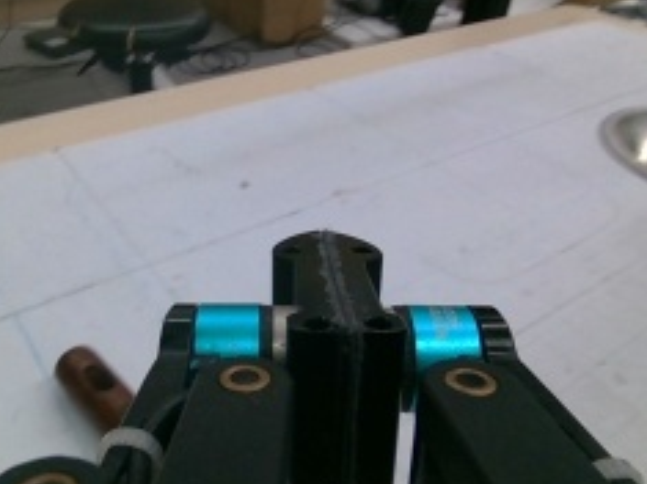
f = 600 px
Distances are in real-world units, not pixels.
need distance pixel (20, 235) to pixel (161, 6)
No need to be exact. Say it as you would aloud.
One thousand ninety-three millimetres

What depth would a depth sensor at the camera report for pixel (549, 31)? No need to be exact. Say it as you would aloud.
Six hundred forty-two millimetres

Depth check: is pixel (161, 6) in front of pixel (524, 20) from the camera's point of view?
No

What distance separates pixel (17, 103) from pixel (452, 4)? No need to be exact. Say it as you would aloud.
One thousand eight hundred eighty-six millimetres

